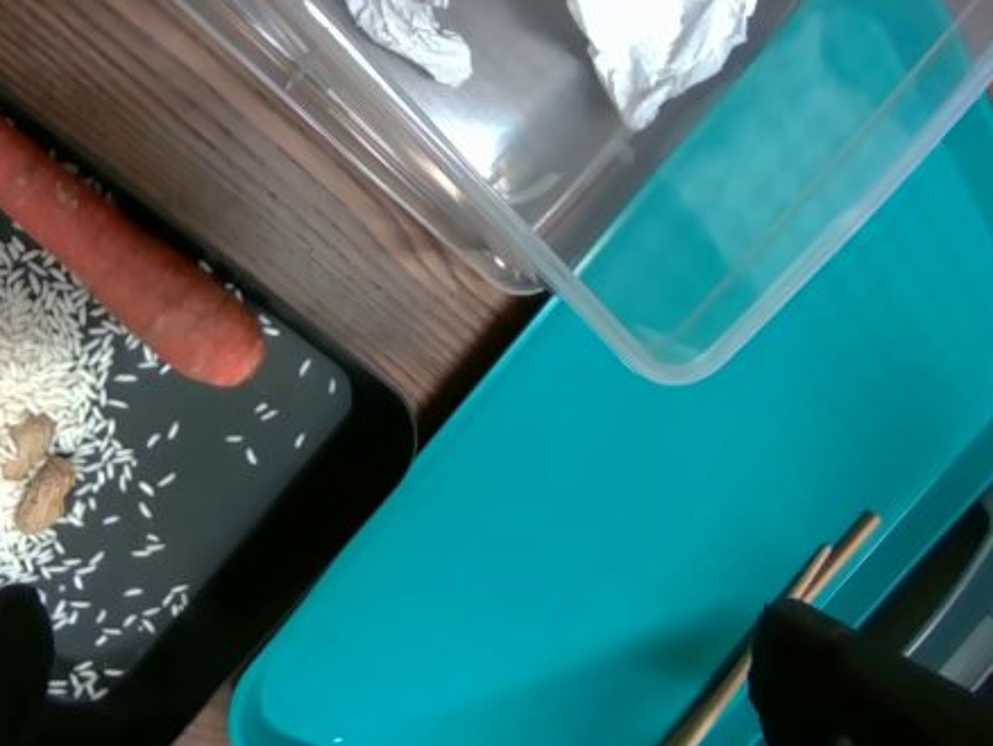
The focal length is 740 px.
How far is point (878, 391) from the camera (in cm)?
36.8
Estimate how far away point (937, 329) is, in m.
0.37
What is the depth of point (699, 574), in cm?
37.0
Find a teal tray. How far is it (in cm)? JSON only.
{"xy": [508, 638], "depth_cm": 34.1}
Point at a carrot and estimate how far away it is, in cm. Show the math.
Location: (146, 282)
Endpoints: (34, 239), (82, 184)
Size in the image = √((82 − 34)² + (239 − 184)²) = 73 px
Real size ≈ 2.0 cm
Distance = focal length × real size / size in the image = 740 × 2.0 / 73 = 20.3 cm
